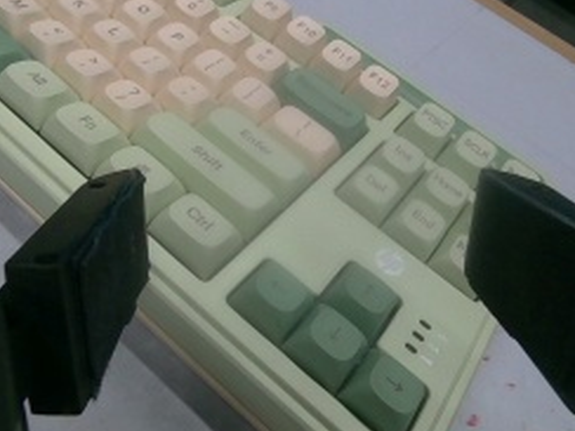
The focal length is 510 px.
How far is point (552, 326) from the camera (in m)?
0.08
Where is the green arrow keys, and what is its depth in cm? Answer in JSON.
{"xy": [335, 330], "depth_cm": 13.5}
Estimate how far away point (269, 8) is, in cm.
21.8
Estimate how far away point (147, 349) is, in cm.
14.6
